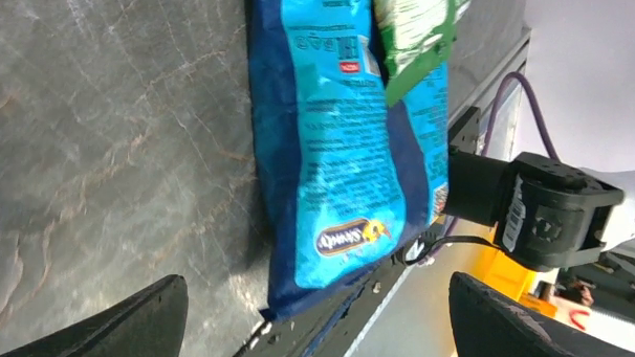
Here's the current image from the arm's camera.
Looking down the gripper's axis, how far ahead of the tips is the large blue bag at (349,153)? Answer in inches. 3.1 inches
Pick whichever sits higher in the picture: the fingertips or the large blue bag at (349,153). The large blue bag at (349,153)
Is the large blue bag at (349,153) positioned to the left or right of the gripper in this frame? Right
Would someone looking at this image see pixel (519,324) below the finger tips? Yes
